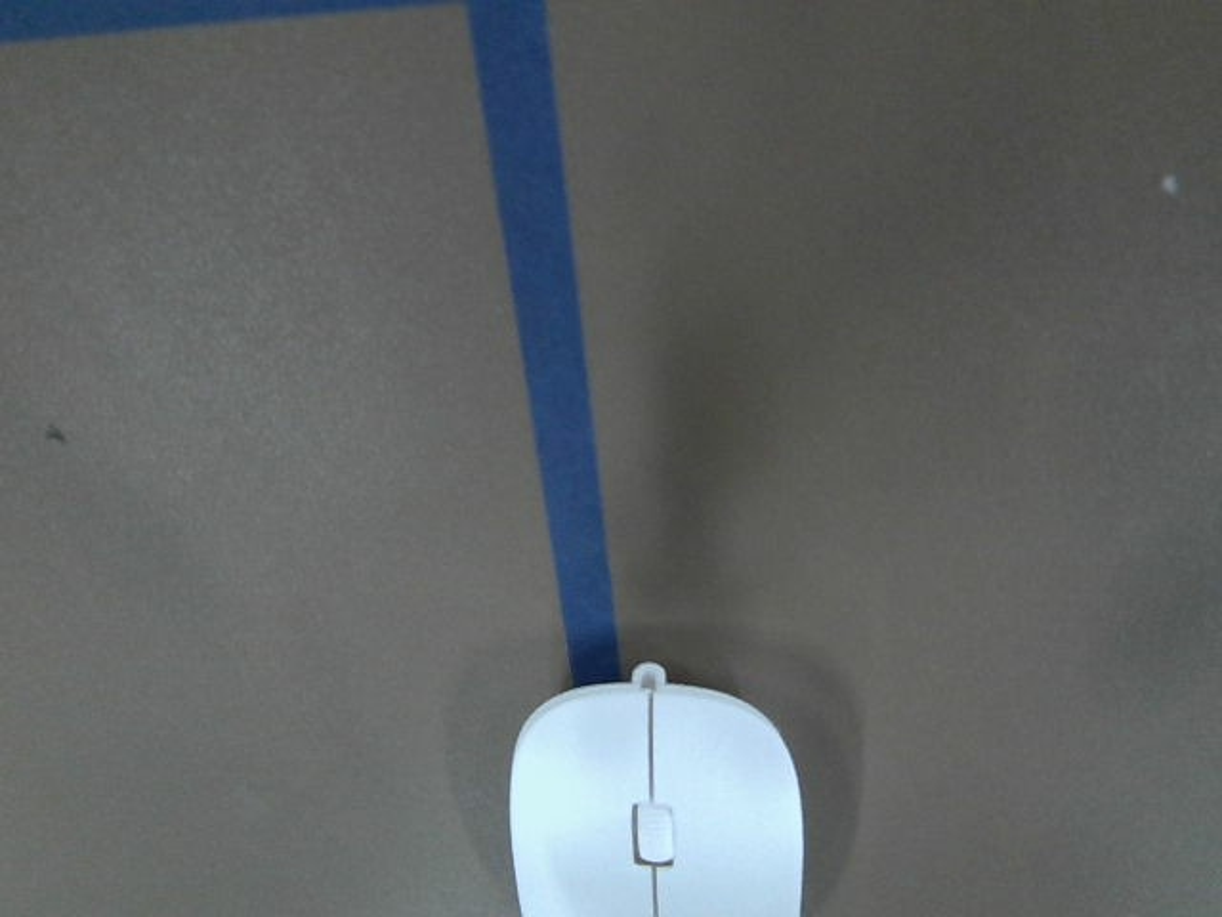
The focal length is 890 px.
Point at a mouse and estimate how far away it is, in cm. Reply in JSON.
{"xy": [655, 797], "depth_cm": 16.3}
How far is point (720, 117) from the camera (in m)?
0.116
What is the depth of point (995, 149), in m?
0.115
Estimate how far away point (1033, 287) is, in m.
0.125
